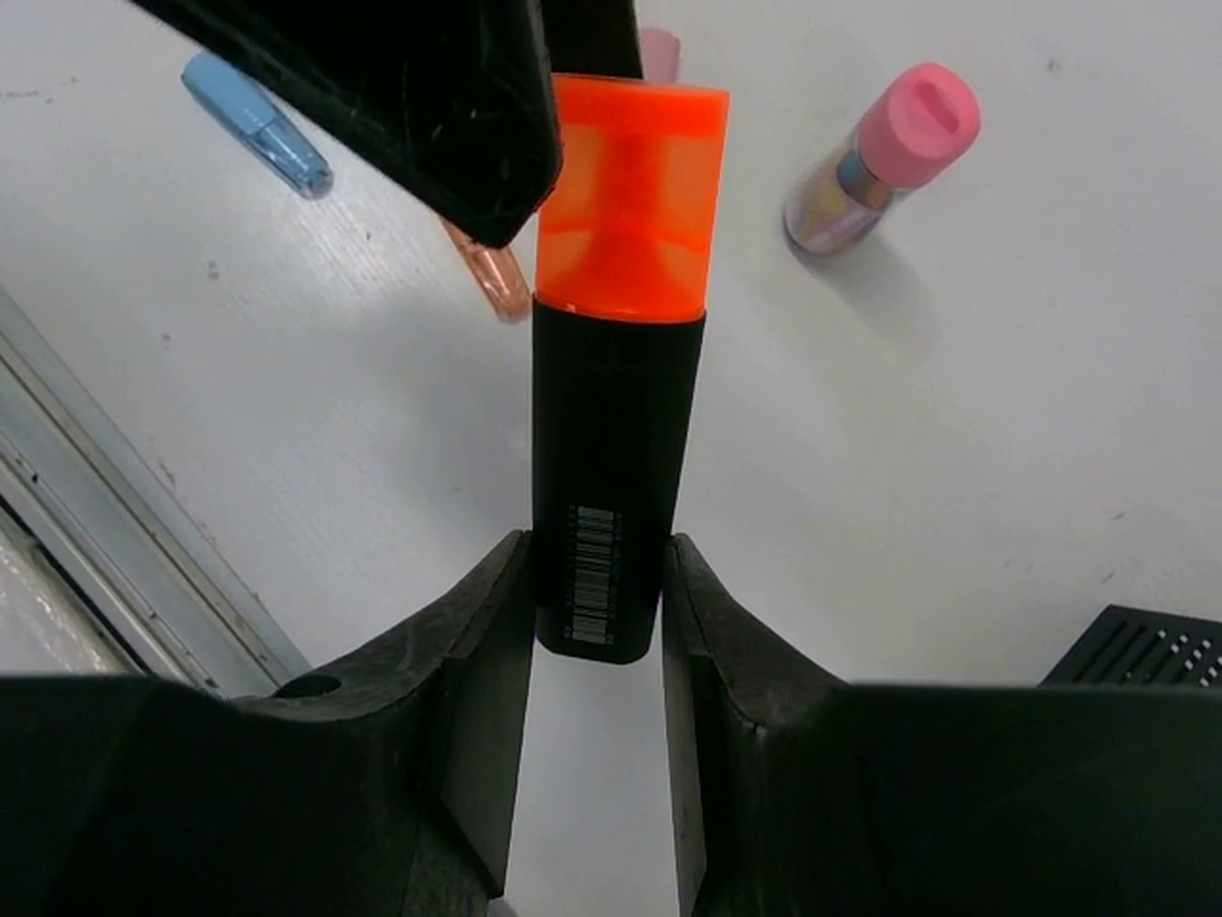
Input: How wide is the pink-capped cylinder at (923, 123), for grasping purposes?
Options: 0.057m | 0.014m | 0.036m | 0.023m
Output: 0.036m
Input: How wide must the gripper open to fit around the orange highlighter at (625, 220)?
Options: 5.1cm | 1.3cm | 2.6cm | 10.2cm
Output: 2.6cm
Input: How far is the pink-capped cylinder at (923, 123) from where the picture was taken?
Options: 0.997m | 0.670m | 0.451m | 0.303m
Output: 0.303m
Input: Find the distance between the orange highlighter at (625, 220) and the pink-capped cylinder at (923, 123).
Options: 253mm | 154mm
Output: 253mm
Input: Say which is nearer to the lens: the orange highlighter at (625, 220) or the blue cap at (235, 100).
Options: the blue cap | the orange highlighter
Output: the orange highlighter
